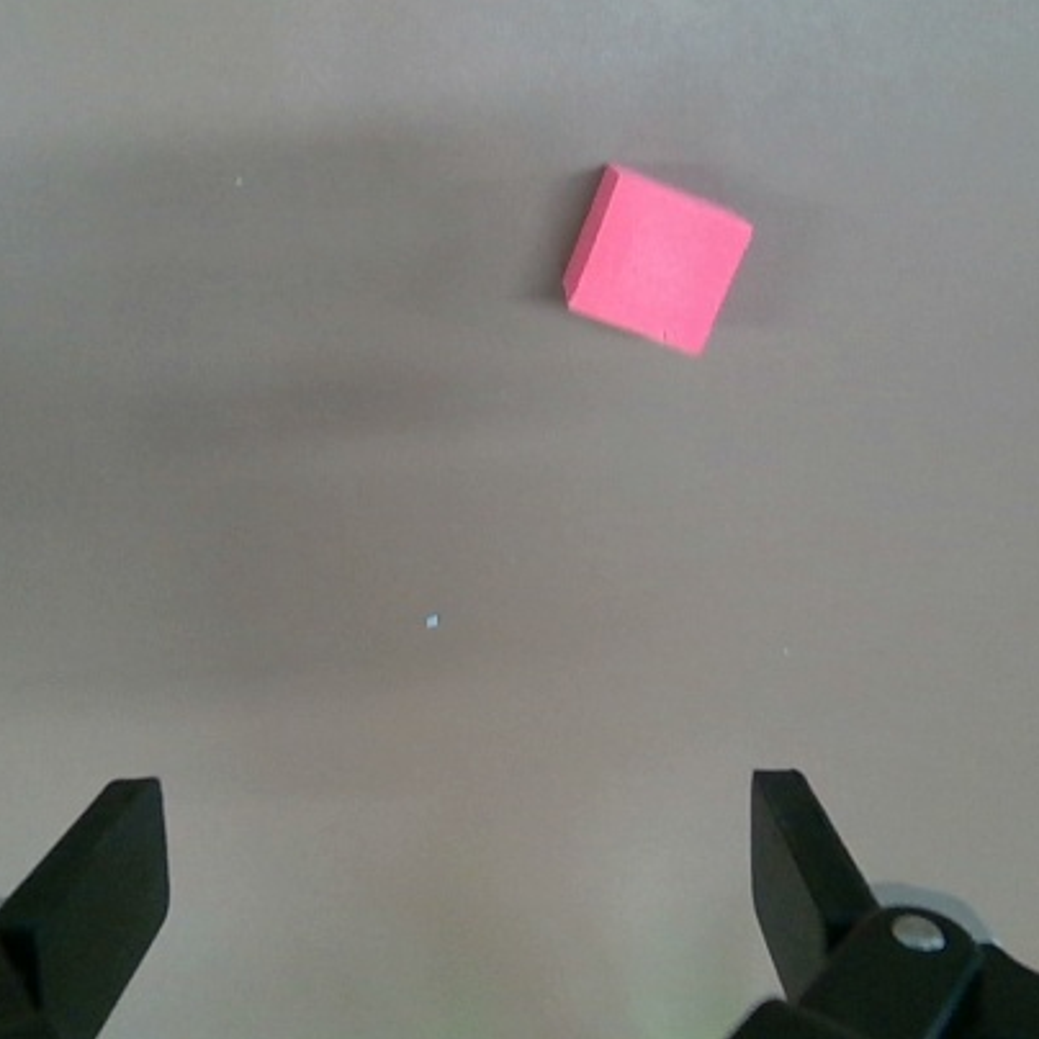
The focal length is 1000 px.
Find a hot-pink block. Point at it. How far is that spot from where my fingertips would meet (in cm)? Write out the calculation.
Where the fingertips would meet: pixel (460, 790), depth ≈ 16.4 cm
Hot-pink block: pixel (659, 250), depth ≈ 41.8 cm
Forward = object depth - fingertip depth = 41.8 - 16.4 = 25.4 cm
Right of the fingertips ≈ 6.7 cm
Down from the fingertips ≈ -13.4 cm
Distance = √(forward² + right² + down²) = √(25.4² + 6.7² + (-13.4)²) = 29.5 cm
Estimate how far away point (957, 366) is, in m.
0.49
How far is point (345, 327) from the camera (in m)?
0.48
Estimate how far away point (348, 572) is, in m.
0.53
